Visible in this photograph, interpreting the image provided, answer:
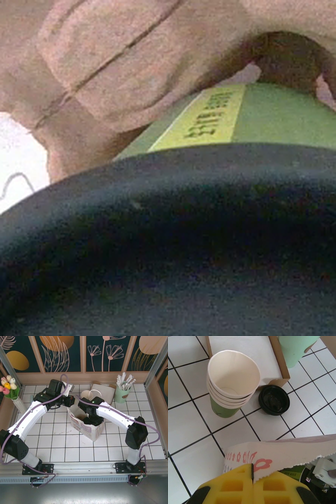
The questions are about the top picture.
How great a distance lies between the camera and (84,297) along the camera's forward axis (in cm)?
6.2

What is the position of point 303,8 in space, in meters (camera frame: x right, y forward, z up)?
(0.028, 0.125, 0.033)

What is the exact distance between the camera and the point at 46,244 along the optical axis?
2.52 inches

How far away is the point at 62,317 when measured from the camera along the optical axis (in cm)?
6.2

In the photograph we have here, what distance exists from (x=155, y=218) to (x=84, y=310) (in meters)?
0.01

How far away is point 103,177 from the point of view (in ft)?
0.21

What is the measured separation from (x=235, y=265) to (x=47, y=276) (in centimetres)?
2.2

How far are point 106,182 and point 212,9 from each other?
3.13 inches

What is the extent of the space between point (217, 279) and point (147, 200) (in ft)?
0.04

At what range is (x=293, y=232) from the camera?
6.3cm

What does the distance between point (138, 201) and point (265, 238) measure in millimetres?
14

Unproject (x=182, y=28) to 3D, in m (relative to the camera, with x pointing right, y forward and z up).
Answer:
(0.004, 0.136, 0.030)

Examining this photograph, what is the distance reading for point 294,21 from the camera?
0.416 ft

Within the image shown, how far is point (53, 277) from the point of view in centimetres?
6.7

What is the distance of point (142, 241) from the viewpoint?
0.06 meters

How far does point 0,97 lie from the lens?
0.16 meters

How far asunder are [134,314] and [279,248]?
0.02 m

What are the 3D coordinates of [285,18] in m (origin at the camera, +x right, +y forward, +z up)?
(0.025, 0.127, 0.031)
